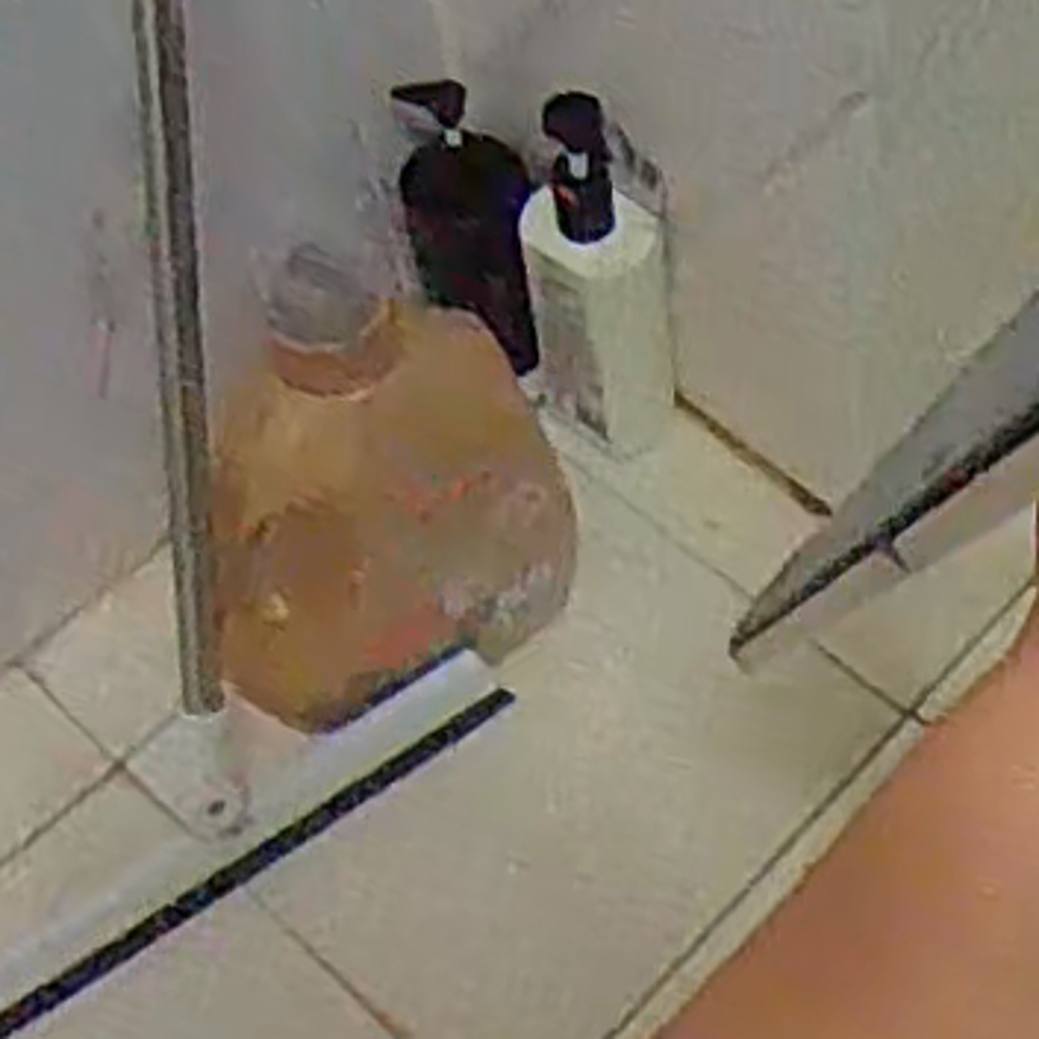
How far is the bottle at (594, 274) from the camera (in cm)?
93.7
